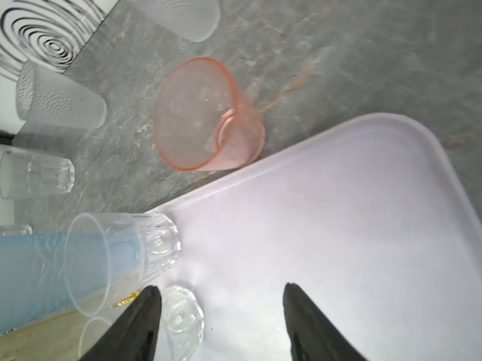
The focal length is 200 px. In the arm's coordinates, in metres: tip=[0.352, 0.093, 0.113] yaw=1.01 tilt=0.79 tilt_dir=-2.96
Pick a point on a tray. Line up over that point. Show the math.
Tray: pixel (348, 216)
Spot straight below the gripper: (282, 249)
Offset right in the picture ≈ 0.050 m
Offset up in the picture ≈ 0.029 m
Picture right, in the arm's axes = (cos(yaw), sin(yaw)) = (cos(1.01), sin(1.01)) = (0.532, 0.847)
Picture up, in the arm's axes = (-sin(yaw), cos(yaw)) = (-0.847, 0.532)
Move = offset right × picture right + offset up × picture up = 0.050 × (0.532, 0.847) + 0.029 × (-0.847, 0.532) = (0.002, 0.058) m
New position = tip + move = (0.352, 0.093) + (0.002, 0.058) = (0.354, 0.151) m
Length of the move = √(0.002² + 0.058²) = 0.058 m
Lined up to begin with (within 0.02 m)? 0.058 ≥ 0.02, so no
